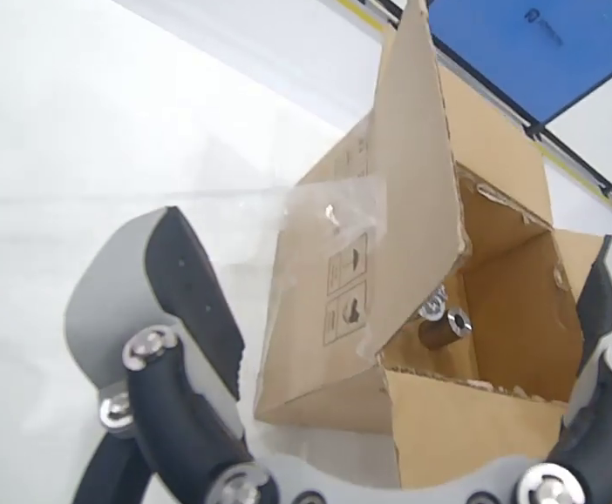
Input: which one closer to camera, the surface at <153, 74> or the surface at <42, 456>? Answer in a sentence.
Output: The surface at <42, 456> is closer to the camera.
Input: Quick one: depth of the surface at <217, 64>? In m, please. Answer in a sentence.
Output: It's roughly 0.522 m from the lens.
Input: i need the depth for the surface at <544, 413>
In m, please. Answer in a sentence.
Output: The depth is 0.307 m.
Input: How far back from the lens is the surface at <429, 404>? In m, please. Tell me briefly.
Output: About 0.241 m from the camera.
